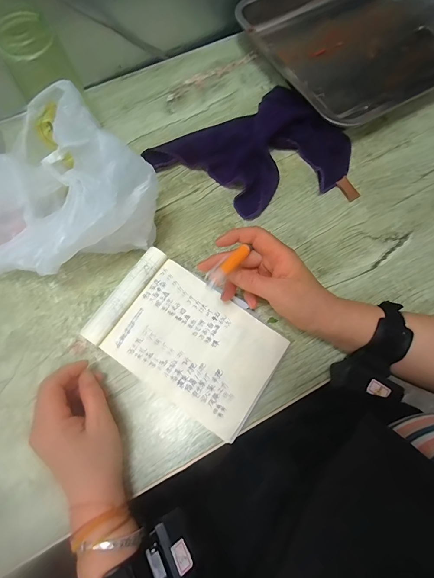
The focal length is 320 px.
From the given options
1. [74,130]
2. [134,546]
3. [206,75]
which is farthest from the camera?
[206,75]

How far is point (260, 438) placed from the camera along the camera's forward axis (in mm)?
392

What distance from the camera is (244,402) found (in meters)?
0.346

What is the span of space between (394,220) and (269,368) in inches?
10.45

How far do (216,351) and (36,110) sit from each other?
0.361m

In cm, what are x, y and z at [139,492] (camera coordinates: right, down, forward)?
(-7.8, 20.7, 32.6)

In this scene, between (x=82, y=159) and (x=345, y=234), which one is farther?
(x=345, y=234)

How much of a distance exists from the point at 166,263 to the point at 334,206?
246 millimetres

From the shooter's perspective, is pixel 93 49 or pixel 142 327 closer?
pixel 142 327

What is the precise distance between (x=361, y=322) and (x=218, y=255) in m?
0.163

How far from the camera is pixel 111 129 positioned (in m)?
0.482

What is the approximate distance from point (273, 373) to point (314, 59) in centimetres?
54.7

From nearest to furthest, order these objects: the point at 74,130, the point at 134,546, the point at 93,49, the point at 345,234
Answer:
the point at 134,546
the point at 74,130
the point at 345,234
the point at 93,49

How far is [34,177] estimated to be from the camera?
371 millimetres

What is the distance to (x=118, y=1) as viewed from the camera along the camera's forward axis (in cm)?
48.4

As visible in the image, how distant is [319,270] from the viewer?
41.0cm

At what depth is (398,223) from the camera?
0.430 m

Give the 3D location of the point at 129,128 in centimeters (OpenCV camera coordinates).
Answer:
(-13.2, -24.2, 48.4)

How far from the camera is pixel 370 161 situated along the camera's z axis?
0.464 m

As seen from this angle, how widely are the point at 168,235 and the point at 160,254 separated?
0.047 meters

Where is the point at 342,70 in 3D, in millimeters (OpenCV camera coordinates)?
(214, -372, 546)

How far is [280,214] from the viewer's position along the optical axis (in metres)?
0.437
